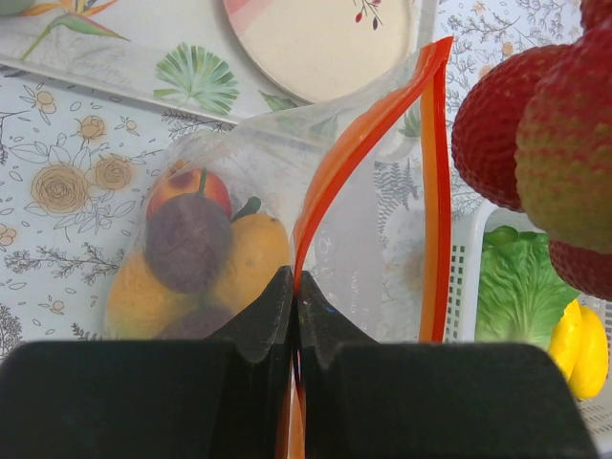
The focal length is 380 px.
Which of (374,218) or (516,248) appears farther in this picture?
(374,218)

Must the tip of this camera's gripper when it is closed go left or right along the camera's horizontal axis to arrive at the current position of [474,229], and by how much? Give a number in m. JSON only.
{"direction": "right", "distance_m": 0.157}

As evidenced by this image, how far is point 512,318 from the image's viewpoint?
374 mm

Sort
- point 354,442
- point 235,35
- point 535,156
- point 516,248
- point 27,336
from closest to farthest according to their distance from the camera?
point 354,442, point 535,156, point 27,336, point 235,35, point 516,248

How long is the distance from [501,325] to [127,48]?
17.07 inches

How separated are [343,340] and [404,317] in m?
0.377

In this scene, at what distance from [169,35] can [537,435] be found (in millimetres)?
366

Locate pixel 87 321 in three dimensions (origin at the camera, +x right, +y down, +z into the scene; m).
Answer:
(-0.173, 0.073, 0.306)

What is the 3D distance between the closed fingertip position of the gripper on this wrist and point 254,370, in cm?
10.7

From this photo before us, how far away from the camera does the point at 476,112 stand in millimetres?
84

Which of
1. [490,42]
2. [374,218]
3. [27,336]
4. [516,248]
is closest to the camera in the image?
[27,336]

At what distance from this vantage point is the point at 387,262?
0.420 m

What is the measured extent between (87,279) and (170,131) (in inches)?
5.62

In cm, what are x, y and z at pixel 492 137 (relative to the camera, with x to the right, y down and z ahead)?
(4.2, -2.1, 8.1)

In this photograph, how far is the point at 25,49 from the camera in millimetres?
281

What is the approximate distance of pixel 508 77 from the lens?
79 mm

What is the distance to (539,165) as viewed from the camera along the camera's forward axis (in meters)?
0.065

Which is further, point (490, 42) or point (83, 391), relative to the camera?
point (490, 42)

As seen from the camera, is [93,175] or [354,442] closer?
[354,442]

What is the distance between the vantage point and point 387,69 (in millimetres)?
395

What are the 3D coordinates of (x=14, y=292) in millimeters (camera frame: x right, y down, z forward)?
(-219, 46, 286)

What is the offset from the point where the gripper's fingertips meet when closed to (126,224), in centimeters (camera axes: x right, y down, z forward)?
(-14.4, -2.5, 16.6)

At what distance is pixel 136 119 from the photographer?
0.316 m

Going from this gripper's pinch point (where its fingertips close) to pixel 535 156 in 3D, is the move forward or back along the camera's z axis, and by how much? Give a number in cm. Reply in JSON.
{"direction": "back", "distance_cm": 8.4}

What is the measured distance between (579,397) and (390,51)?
484 mm

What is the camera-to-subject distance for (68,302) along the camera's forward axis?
300 mm
